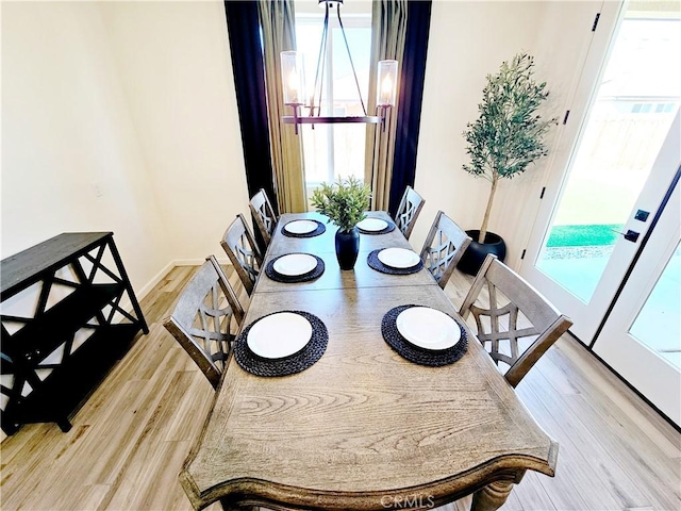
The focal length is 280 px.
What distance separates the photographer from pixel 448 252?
168 centimetres

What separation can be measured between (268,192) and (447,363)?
98.0 inches

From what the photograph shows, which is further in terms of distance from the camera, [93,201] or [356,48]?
[356,48]

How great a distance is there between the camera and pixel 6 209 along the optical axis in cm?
158

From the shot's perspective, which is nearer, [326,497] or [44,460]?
[326,497]

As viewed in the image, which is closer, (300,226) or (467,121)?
(300,226)

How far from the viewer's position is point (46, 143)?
1.81 metres

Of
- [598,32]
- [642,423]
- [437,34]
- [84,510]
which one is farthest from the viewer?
[437,34]

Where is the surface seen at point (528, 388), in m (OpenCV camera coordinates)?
(1.20, 0.84, 1.79)

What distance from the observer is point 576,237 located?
2.29 metres

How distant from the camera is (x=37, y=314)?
1616 millimetres

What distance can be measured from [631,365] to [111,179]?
4007 mm

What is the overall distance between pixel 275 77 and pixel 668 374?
3.45m

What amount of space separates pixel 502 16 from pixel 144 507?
4150mm

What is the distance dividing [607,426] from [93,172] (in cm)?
378

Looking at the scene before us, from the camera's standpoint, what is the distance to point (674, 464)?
138cm

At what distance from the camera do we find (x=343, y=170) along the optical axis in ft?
10.1

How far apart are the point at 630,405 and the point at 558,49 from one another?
2.67 m

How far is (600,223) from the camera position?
81.4 inches

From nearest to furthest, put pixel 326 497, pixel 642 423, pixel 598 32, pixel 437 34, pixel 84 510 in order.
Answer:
pixel 326 497
pixel 84 510
pixel 642 423
pixel 598 32
pixel 437 34

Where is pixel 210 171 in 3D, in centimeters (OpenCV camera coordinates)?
(-134, -86, 289)

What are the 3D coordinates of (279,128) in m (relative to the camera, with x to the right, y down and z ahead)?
(-0.59, -1.23, 2.72)

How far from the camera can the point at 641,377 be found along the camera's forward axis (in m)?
1.70
